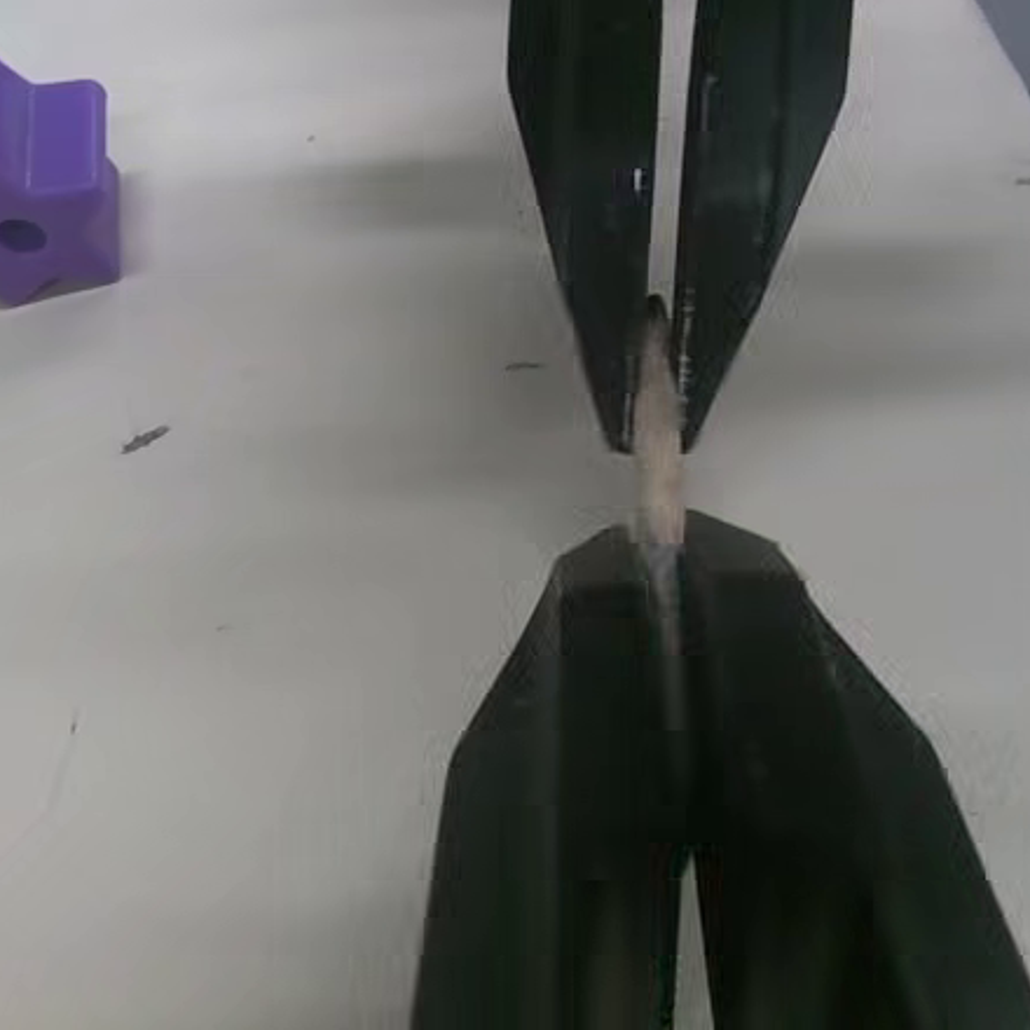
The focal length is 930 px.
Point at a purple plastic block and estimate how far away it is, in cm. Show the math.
Pixel: (10, 174)
Edge pixels: (5, 302), (28, 81)
Size in the image = √((28 - 5)² + (302 - 81)²) = 222 px
Real size ≈ 3.9 cm
Distance = focal length × real size / size in the image = 930 × 3.9 / 222 = 16.3 cm
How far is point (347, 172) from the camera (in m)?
0.178
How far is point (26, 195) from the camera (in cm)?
15.1
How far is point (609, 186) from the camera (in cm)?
9.6
